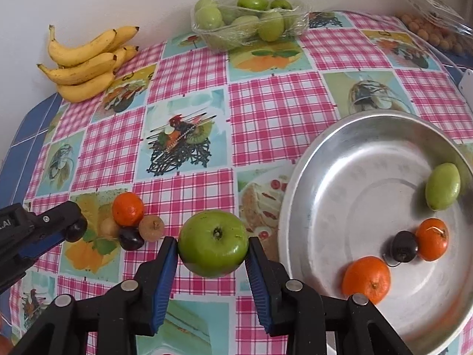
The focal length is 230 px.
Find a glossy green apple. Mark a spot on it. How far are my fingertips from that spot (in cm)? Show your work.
Where the fingertips would meet: at (210, 245), depth ≈ 12.9 cm
Glossy green apple: at (213, 244), depth ≈ 9.7 cm
Forward = object depth − fingertip depth = 9.7 − 12.9 = -3.2 cm
Right of the fingertips ≈ 0.1 cm
Down from the fingertips ≈ -0.9 cm
Straight-line distance = √(forward² + right² + down²) = √((-3.2)² + 0.1² + (-0.9)²) = 3.3 cm
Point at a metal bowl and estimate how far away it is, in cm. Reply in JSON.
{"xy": [315, 159], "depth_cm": 17.8}
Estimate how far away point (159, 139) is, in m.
0.28
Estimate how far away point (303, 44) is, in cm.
28.2
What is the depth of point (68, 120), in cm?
40.1
